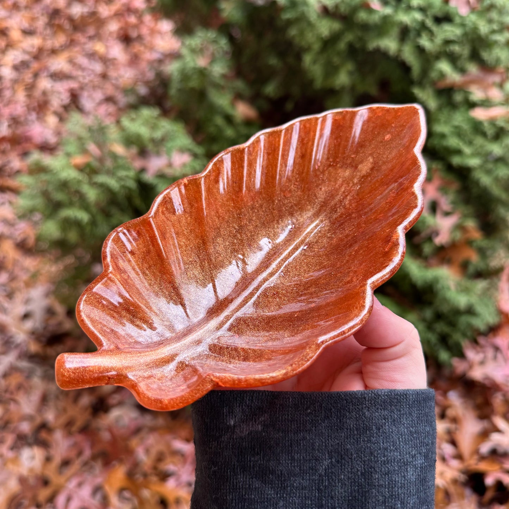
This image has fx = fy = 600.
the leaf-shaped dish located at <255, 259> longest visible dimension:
6.7 inches
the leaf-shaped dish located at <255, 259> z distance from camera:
9.6 inches
